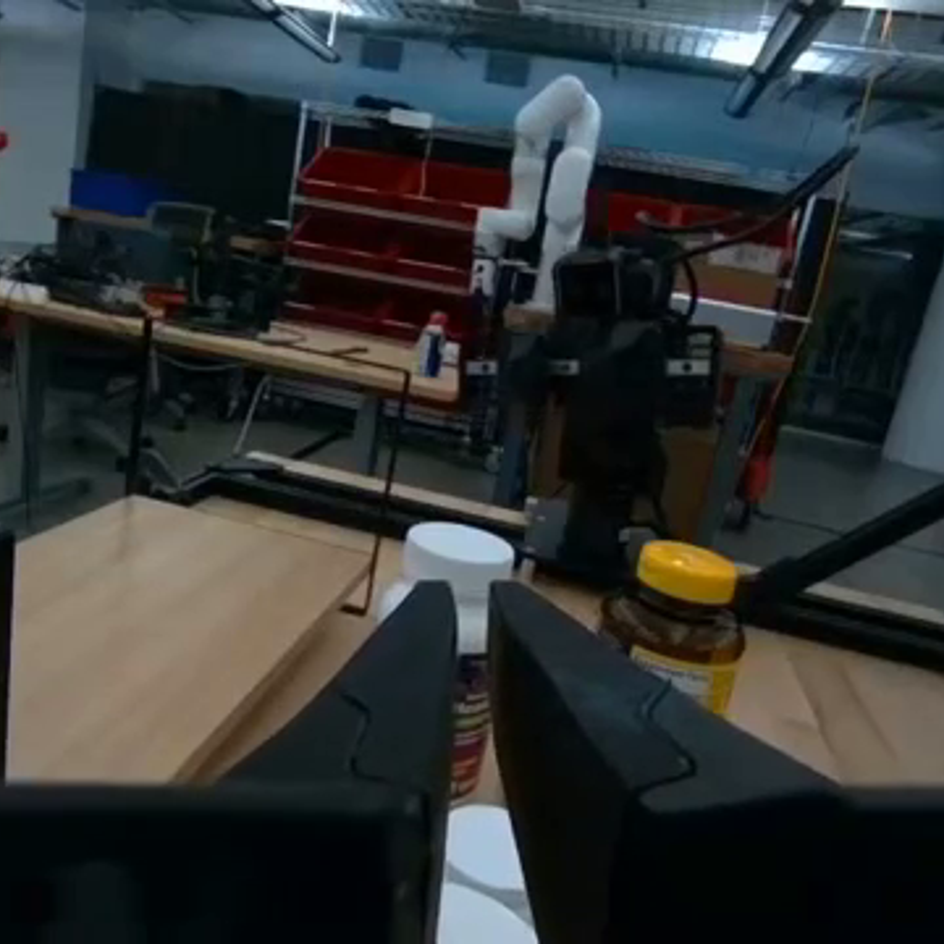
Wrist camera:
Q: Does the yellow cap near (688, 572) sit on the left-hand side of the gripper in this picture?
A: No.
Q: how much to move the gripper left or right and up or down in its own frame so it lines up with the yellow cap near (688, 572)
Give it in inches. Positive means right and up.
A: [4.9, -4.9]
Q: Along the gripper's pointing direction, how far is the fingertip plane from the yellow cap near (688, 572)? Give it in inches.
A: 10.7
